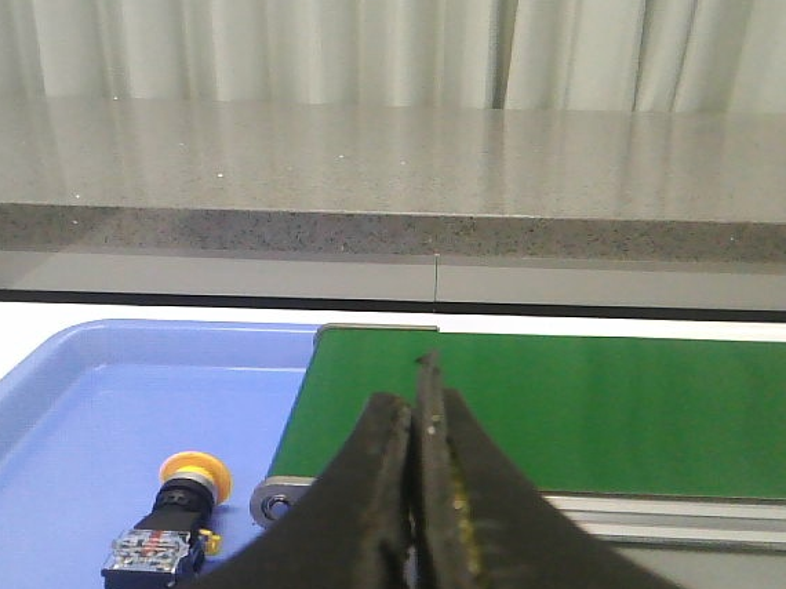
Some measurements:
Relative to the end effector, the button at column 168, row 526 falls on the left.
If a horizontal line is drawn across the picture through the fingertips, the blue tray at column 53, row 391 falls above it.
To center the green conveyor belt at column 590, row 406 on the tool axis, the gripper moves 9.9 centimeters right and 11.7 centimeters down.
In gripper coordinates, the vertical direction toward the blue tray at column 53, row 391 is down.
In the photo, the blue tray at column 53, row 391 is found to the left of the gripper.
